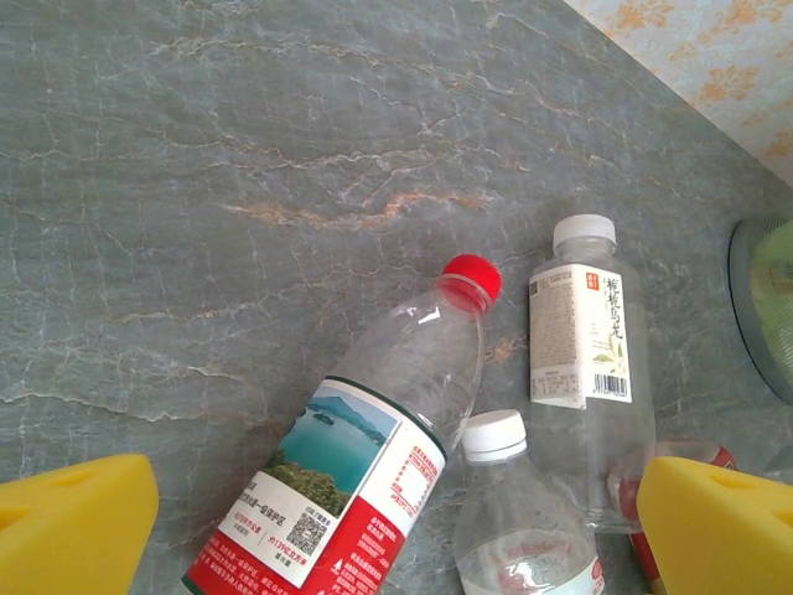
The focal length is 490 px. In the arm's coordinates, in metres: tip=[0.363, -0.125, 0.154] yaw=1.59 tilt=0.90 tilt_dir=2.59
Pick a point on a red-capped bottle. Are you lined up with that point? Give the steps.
Red-capped bottle: at (372, 459)
Going straight down, the gripper lands at: (216, 455)
Offset right in the image: about 0.043 m
Offset up in the image: about -0.001 m
Image right, in the arm's axes = (cos(yaw), sin(yaw)) = (cos(1.59), sin(1.59)) = (-0.019, 1.000)
Image up, in the arm's axes = (-sin(yaw), cos(yaw)) = (-1.000, -0.019)
Move = offset right * image right + offset up * image up = 0.043 * (-0.019, 1.000) + (-0.001) * (-1.000, -0.019) = (0.000, 0.043) m
Goal = tip + move = (0.363, -0.125) + (0.000, 0.043) = (0.363, -0.082) m
Length of the move = sqrt(0.000^2 + 0.043^2) = 0.043 m
Lined up (within 0.02 m)? 0.043 >= 0.02, so no
